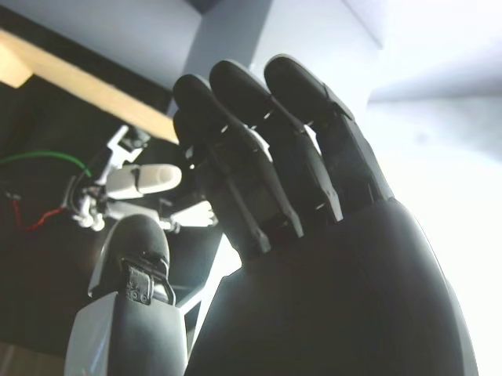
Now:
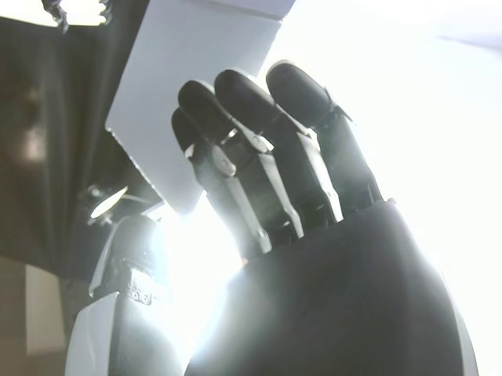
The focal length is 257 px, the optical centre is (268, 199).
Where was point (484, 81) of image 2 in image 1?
[435, 127]
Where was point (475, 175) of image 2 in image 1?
[453, 208]
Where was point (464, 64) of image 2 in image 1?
[416, 117]
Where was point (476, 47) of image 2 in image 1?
[421, 102]
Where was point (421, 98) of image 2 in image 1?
[389, 152]
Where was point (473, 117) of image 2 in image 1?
[435, 158]
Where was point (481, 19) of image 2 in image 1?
[412, 83]
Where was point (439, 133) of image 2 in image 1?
[412, 178]
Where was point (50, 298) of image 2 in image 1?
out of view
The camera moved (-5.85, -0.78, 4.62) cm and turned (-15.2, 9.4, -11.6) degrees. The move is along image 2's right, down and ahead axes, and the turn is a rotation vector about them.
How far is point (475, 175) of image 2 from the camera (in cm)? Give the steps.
Same point in image 1: (453, 208)
Lens distortion: small
With the camera's turn undone = (453, 208) rotated by (15.2, -9.4, 11.6) degrees = (398, 172)
Disparity in x = 398 - 475 = -77 px
Pixels from centre = 398 - 268 = 130 px
Depth = (focal length * move right - pixels from centre * move ahead) / disparity = (257 * (-5.85) - 130 * 4.62) / (-77) = (-1503.45 - 600.6) / (-77) = -2104.05 / (-77) = 27.3 cm
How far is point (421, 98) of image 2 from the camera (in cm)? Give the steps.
Same point in image 1: (389, 152)
Lens distortion: small
With the camera's turn undone = (389, 152) rotated by (15.2, -9.4, 11.6) degrees = (361, 105)
Disparity in x = 361 - 421 = -60 px
Pixels from centre = 361 - 268 = 93 px
Depth = (focal length * move right - pixels from centre * move ahead) / disparity = (257 * (-5.85) - 93 * 4.62) / (-60) = (-1503.45 - 429.66) / (-60) = -1933.11 / (-60) = 32.2 cm
